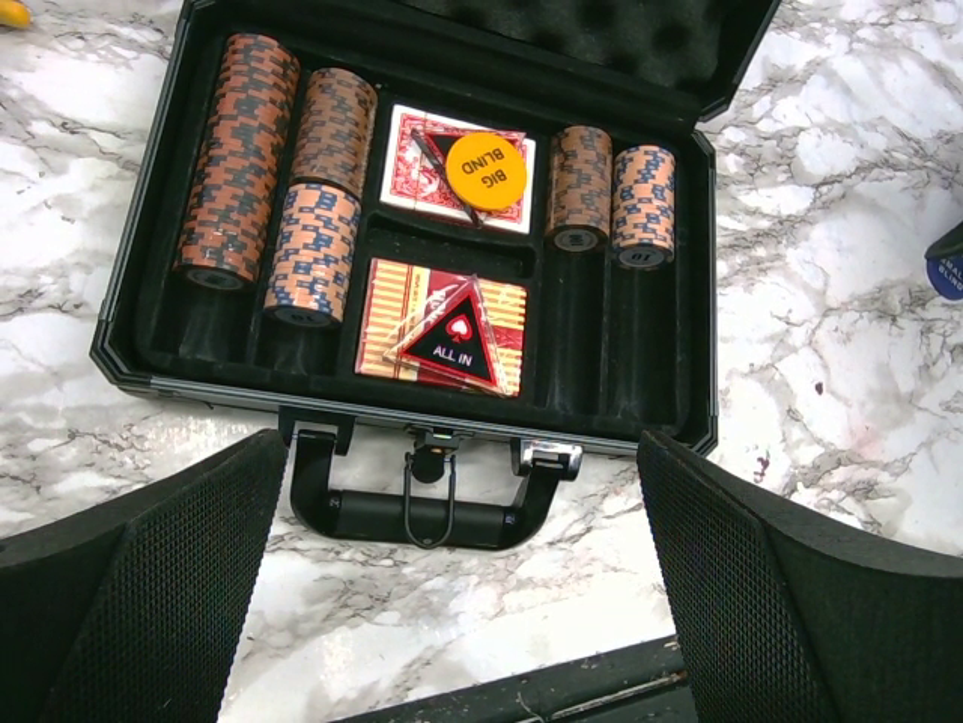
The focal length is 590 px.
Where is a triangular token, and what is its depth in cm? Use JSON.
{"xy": [449, 347], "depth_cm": 31.7}
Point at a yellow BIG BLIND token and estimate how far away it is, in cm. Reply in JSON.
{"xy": [486, 172], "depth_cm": 34.1}
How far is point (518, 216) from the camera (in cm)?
35.7
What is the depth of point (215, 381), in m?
0.272
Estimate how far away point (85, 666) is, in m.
0.076
